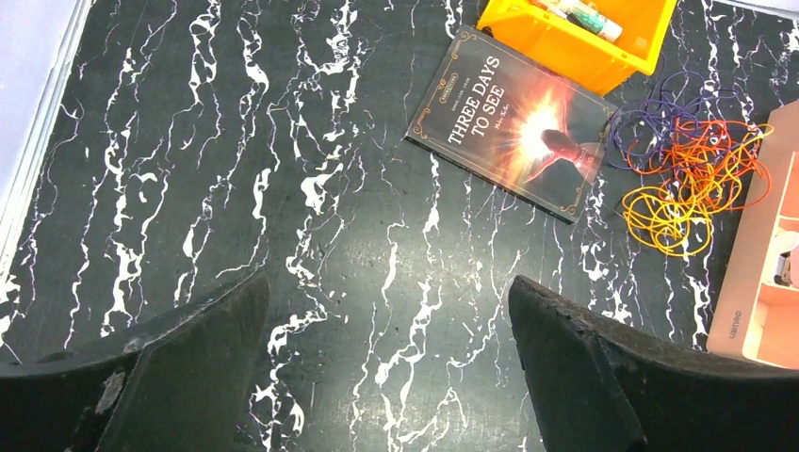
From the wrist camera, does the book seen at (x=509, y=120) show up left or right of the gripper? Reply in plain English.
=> I'm going with right.
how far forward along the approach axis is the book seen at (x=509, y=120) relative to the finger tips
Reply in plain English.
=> About 29.8 cm.
